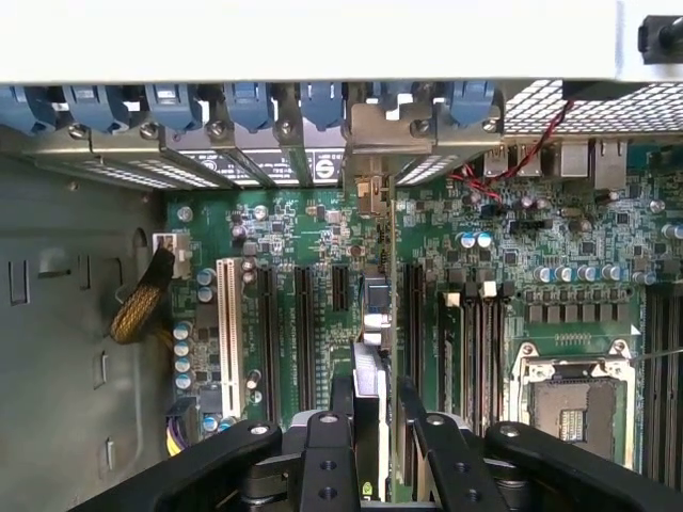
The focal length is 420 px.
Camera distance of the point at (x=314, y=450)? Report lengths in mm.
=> 91 millimeters
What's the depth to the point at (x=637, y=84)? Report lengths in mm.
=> 91 millimeters
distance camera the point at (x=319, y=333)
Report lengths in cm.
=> 23.9 centimeters
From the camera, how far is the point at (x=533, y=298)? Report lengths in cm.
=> 24.0 centimeters
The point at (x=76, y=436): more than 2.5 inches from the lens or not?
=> yep
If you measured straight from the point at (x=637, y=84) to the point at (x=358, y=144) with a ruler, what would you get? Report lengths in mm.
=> 70 millimeters
